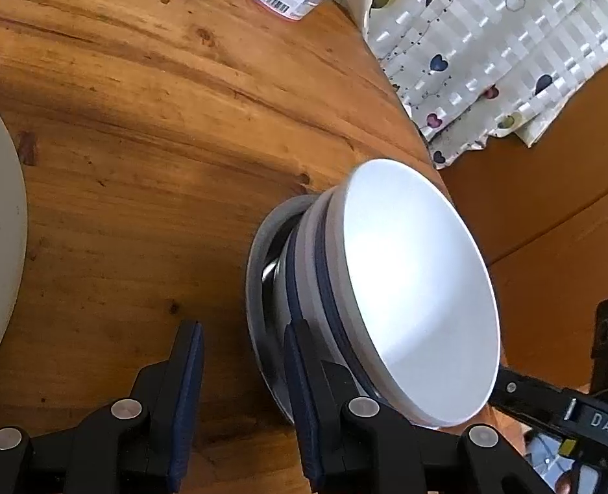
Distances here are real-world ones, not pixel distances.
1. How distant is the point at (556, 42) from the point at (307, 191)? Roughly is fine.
89 cm
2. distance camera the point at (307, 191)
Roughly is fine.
26 cm
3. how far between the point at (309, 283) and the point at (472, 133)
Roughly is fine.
98 cm
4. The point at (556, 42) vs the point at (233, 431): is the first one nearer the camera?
No
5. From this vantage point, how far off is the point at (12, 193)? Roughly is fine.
10 cm
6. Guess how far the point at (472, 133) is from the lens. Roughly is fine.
95 cm
